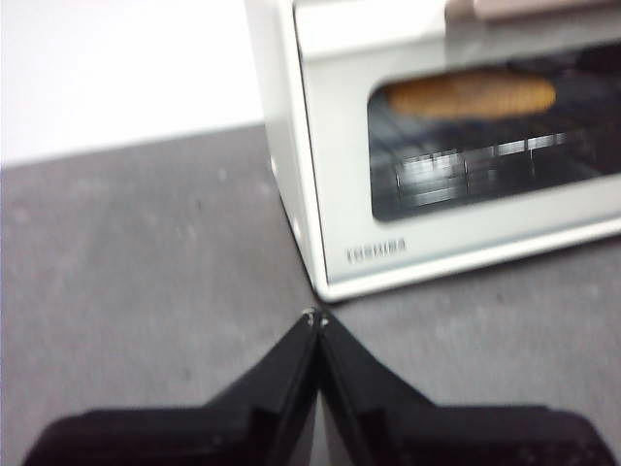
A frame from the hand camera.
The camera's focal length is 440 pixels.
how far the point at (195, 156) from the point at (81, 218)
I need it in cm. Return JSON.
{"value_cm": 18.3}
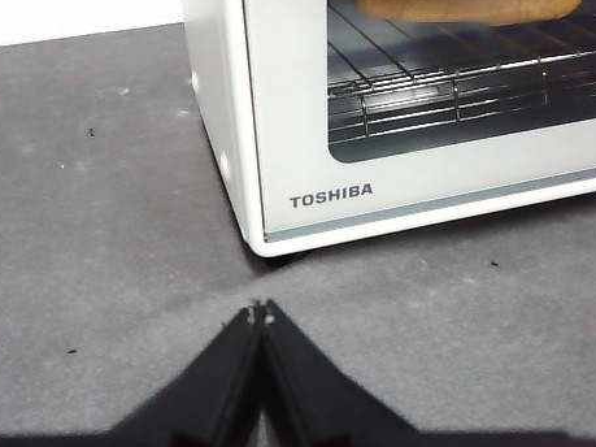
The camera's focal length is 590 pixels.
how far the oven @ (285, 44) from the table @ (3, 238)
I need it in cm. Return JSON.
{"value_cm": 22.9}
